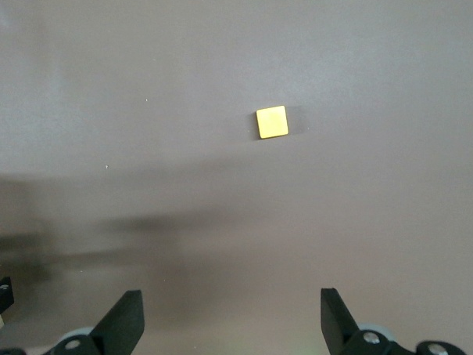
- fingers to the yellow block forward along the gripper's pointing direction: 38.1 cm
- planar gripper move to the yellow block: right 4.8 cm; up 12.8 cm
